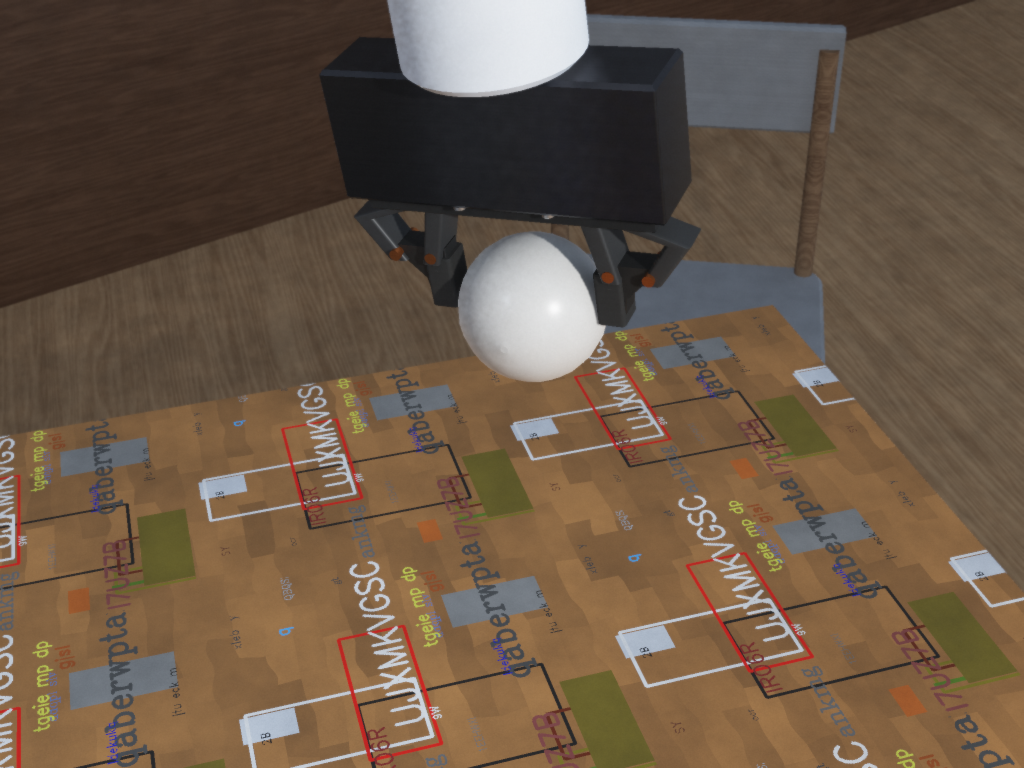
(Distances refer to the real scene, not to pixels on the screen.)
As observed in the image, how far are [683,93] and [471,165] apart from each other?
0.249ft

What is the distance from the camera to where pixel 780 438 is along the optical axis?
0.999m

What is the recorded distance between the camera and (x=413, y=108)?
1.554ft

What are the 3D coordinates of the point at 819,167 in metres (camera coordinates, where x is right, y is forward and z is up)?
(0.451, 2.042, 0.318)

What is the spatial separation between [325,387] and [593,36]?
1096mm

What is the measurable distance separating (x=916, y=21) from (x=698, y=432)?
3731 mm

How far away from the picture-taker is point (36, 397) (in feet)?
8.913

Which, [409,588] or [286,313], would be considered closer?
[409,588]

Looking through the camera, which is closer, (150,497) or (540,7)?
(540,7)

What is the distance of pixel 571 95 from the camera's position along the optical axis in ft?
1.465

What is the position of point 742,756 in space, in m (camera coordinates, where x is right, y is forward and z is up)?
(0.126, 0.760, -0.203)

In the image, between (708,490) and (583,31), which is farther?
(708,490)

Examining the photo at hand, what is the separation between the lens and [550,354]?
0.505 metres

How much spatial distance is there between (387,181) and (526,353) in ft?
0.260

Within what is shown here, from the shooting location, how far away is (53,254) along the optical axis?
301.3cm

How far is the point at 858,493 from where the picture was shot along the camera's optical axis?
946 millimetres

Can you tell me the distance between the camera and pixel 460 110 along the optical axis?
0.467m

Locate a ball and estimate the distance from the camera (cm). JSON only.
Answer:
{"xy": [530, 307], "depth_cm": 49.8}
